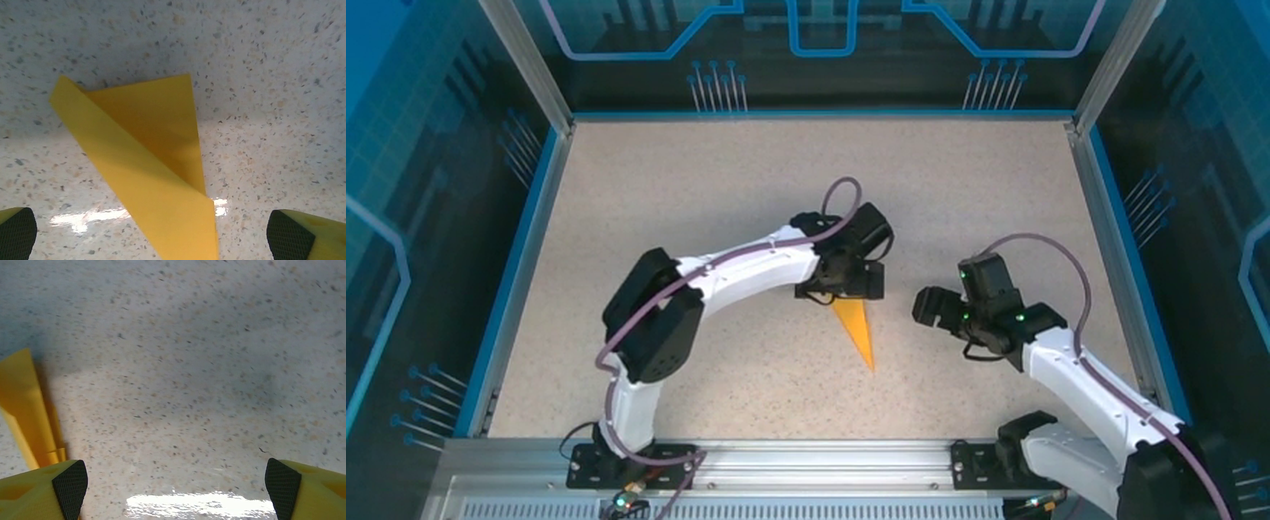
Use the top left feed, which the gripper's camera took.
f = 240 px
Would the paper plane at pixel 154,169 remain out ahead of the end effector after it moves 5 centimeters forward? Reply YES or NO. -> NO
